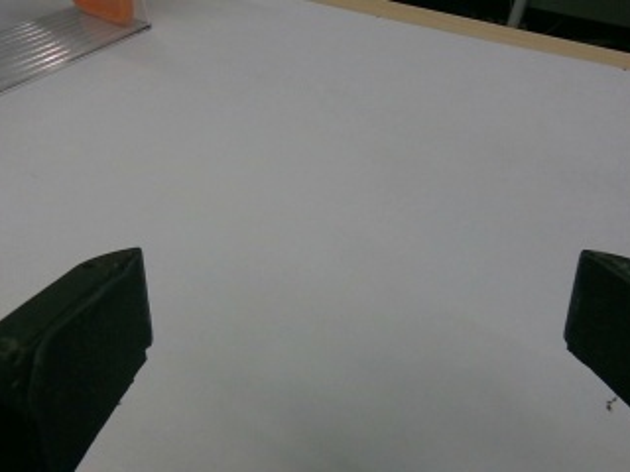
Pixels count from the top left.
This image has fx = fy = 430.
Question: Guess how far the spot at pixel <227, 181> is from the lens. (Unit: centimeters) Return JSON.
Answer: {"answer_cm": 24}

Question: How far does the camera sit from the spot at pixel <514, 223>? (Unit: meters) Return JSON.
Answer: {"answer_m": 0.22}

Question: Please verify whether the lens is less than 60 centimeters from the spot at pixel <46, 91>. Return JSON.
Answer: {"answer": true}

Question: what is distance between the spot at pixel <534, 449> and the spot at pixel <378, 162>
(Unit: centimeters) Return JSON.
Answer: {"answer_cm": 16}

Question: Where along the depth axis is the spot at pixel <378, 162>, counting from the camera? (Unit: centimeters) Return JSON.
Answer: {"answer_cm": 25}

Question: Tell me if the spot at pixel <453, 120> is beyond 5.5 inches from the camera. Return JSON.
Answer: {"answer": true}

